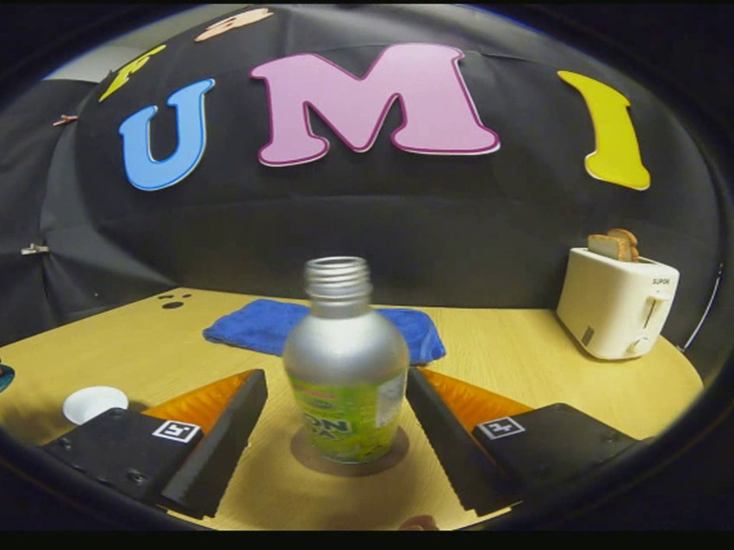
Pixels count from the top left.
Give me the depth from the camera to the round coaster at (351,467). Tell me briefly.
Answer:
Estimated at 169 millimeters.
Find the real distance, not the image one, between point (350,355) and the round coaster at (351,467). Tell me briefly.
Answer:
129 millimeters or so.
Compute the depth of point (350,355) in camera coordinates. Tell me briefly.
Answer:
It's about 130 millimeters away.
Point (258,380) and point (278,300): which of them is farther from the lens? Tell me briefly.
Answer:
Point (278,300) is more distant.
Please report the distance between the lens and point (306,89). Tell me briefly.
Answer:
338 millimeters, roughly.
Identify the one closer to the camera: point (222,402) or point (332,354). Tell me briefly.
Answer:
Point (222,402) is in front.
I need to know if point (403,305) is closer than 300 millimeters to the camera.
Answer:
No
